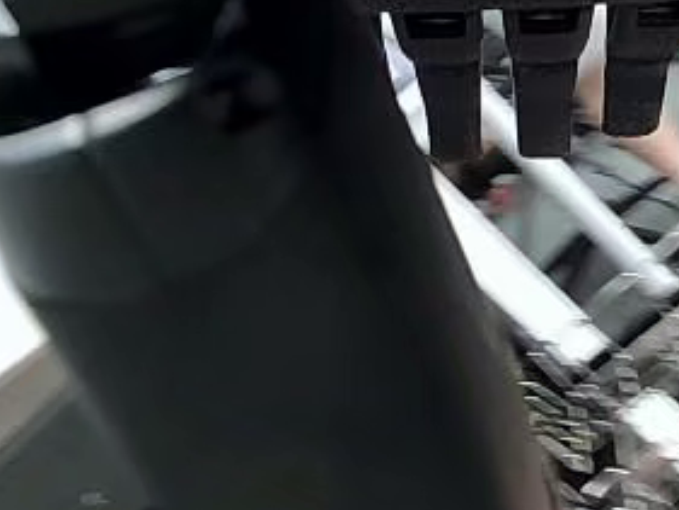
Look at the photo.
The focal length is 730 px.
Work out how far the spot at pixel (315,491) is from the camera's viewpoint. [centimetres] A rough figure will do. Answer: 7
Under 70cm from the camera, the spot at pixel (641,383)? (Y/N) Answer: Y
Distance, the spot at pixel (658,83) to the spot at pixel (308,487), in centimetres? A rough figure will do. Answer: 10
